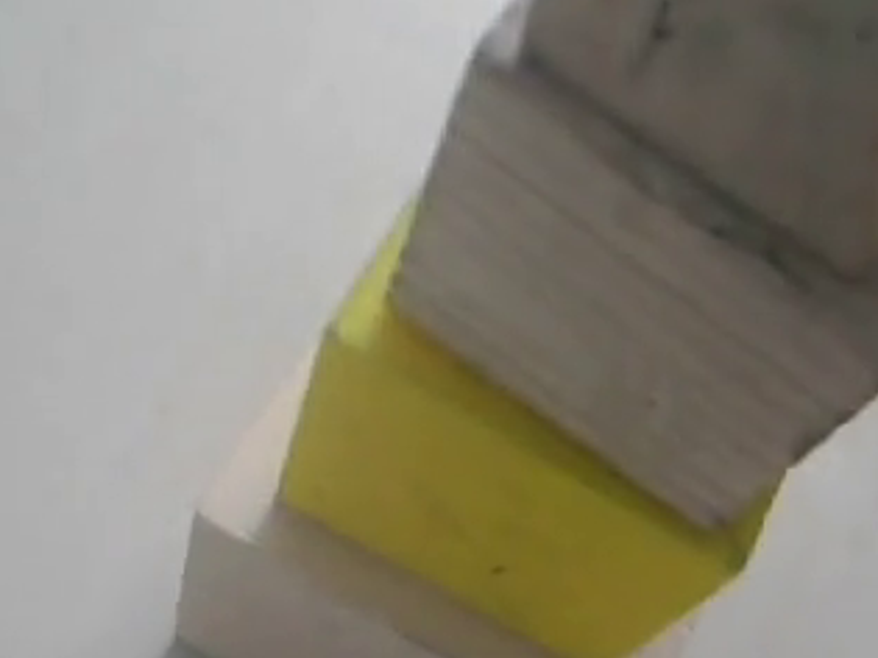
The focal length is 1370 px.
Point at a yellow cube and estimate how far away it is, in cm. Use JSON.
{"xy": [419, 461], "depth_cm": 18.0}
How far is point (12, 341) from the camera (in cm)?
29.0
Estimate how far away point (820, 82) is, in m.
0.108
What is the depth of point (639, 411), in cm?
15.4
